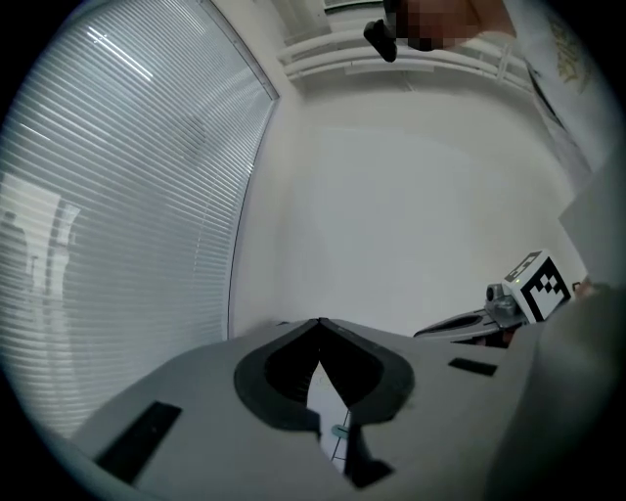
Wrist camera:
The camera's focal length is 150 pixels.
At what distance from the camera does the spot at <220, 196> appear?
The depth is 52.9cm.
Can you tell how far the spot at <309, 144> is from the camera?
92.9cm.
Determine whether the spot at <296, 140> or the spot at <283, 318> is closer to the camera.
Going with the spot at <283, 318>.
